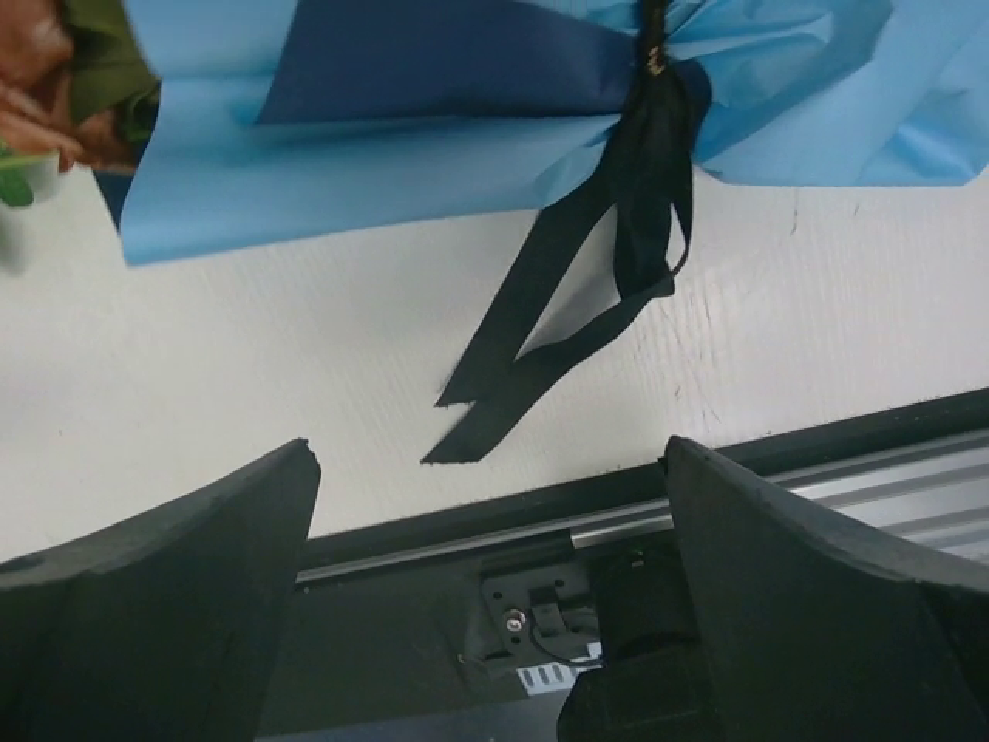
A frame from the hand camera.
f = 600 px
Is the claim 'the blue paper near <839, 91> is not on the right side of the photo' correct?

No.

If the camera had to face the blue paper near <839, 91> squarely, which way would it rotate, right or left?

Right.

